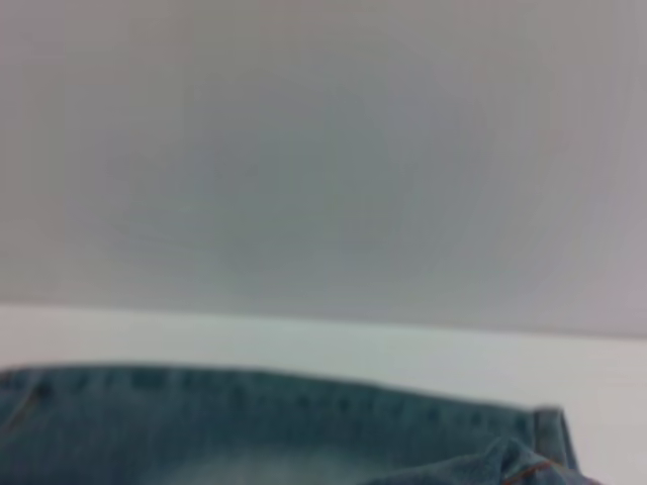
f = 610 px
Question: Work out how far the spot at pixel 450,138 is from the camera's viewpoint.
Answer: approximately 39.6 centimetres

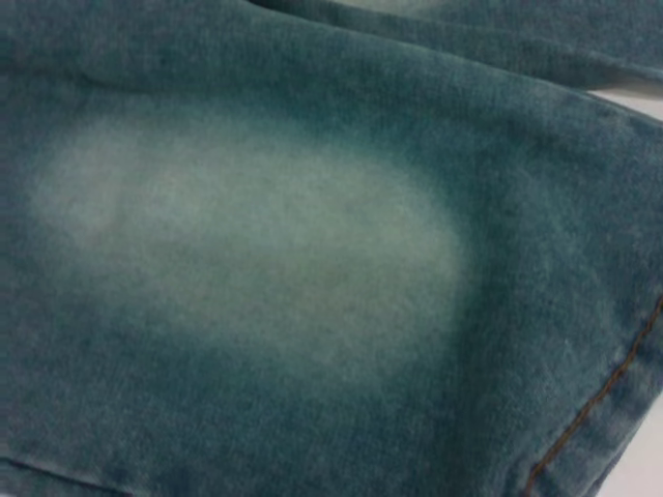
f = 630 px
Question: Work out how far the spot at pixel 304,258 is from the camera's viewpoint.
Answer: approximately 22.9 centimetres

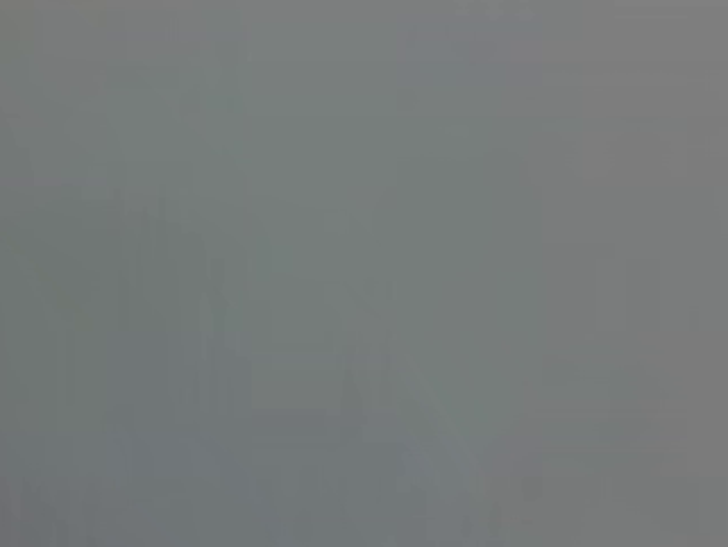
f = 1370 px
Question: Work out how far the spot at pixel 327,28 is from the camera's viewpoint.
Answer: approximately 45.1 centimetres

